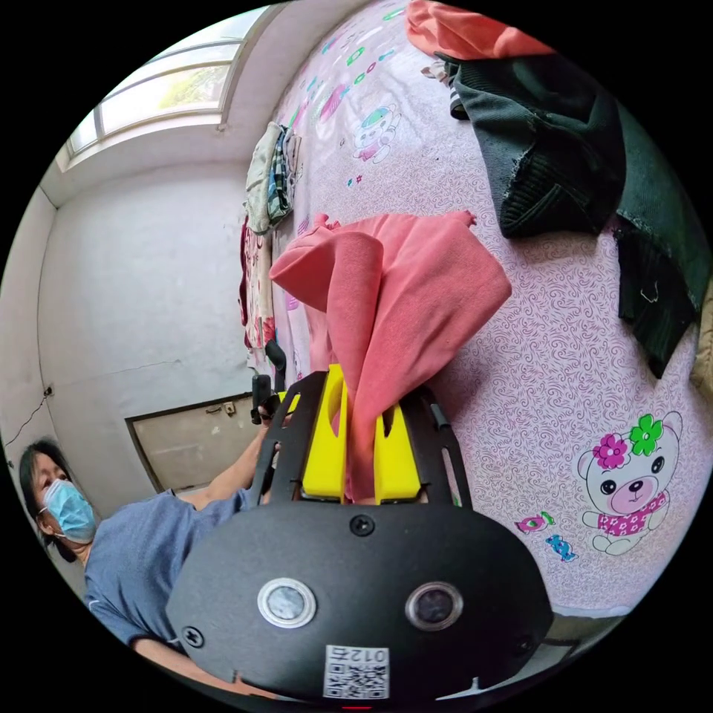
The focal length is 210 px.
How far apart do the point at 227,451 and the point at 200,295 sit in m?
1.81

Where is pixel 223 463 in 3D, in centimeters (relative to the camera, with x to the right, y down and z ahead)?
(-164.7, 123.3, 207.5)

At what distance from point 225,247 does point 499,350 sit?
2.58 metres

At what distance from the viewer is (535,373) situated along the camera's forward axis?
0.517ft

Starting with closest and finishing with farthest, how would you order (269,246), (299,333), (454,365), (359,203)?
1. (454,365)
2. (359,203)
3. (299,333)
4. (269,246)

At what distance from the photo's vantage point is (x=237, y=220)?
1797 mm

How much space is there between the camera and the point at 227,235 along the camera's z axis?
70.13 inches

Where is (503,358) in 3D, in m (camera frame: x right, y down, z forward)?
(0.152, -0.004, 0.185)

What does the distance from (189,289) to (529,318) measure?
2.52 meters

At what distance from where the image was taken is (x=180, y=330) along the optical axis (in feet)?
5.46

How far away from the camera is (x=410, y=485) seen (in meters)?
0.06

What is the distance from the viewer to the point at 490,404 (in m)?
0.20

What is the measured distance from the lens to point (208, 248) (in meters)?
1.69

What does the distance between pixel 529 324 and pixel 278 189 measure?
2.721 ft

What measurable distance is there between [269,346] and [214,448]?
78.92 inches

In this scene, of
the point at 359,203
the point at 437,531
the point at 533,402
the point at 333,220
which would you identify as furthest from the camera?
the point at 333,220

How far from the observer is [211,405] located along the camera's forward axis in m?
1.96

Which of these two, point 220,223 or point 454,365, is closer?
point 454,365

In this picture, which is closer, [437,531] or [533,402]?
[437,531]

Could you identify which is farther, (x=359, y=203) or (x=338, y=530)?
(x=359, y=203)

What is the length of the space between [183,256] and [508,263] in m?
2.61

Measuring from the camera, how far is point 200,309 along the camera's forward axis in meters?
1.77

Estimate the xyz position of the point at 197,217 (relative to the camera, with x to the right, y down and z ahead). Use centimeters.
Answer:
(-174.4, -156.8, 152.9)
